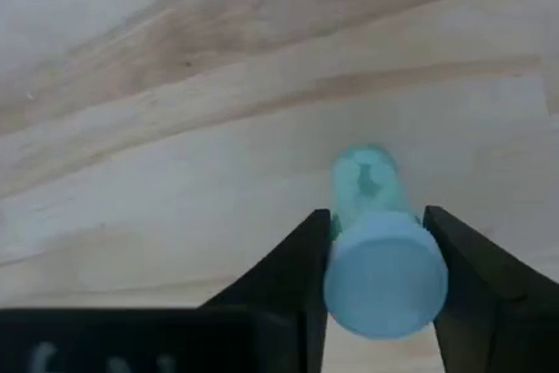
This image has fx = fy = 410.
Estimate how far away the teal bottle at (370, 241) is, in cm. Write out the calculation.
Real size: about 2.1 cm
Edge pixels: (332, 239), (439, 247)
Apparent size = sqrt((439 - 332)^2 + (247 - 239)^2) = 107 px
Depth = focal length * real size / apparent size = 410 * 2.1 / 107 = 8.0 cm
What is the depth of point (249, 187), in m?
0.150
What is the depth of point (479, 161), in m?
0.138
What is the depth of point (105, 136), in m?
0.150
